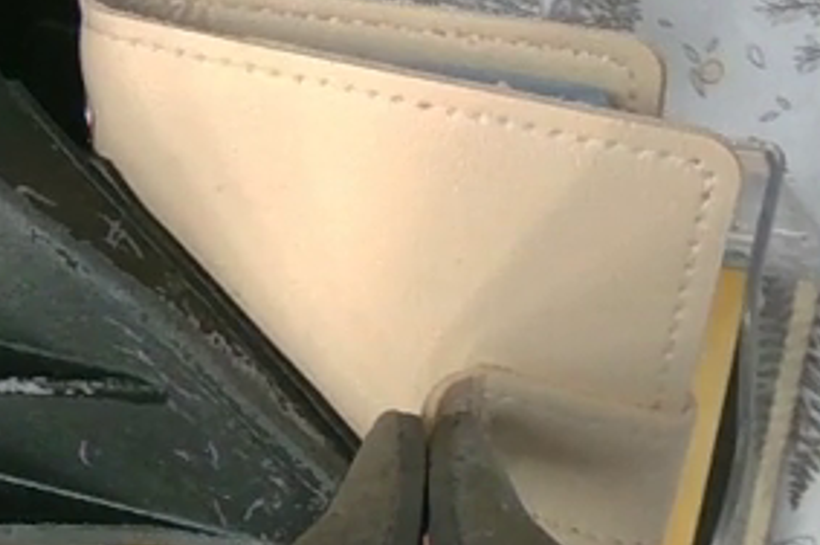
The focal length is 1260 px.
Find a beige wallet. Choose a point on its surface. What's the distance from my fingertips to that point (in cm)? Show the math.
Where the fingertips would meet: at (428, 441), depth ≈ 14.9 cm
Beige wallet: at (453, 227), depth ≈ 14.3 cm
Ahead = object depth - fingertip depth = 14.3 - 14.9 = -0.6 cm
Right of the fingertips ≈ 0.3 cm
Down from the fingertips ≈ -2.5 cm
Straight-line distance = √(ahead² + right² + down²) = √((-0.6)² + 0.3² + (-2.5)²) = 2.6 cm
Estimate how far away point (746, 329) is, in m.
0.346
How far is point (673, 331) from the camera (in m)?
0.140
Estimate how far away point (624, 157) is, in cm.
13.3
